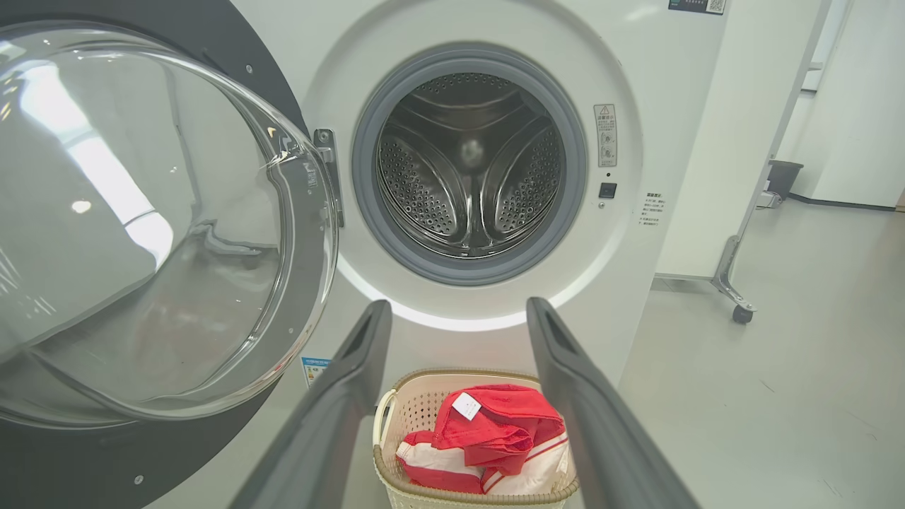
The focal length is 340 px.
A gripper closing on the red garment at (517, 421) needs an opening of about 11.2 centimeters.
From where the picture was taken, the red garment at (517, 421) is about 48.5 centimeters away.
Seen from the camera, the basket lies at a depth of 59.0 centimeters.
